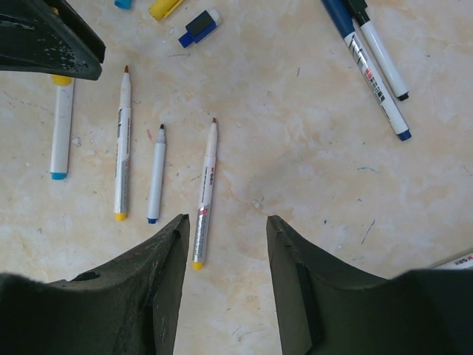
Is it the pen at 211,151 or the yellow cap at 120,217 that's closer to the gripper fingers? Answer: the pen
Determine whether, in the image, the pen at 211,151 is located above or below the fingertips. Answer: above
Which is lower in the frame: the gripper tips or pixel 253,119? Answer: the gripper tips
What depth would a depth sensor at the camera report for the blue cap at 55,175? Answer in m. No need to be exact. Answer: approx. 0.25 meters
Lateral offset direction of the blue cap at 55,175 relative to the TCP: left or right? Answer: left
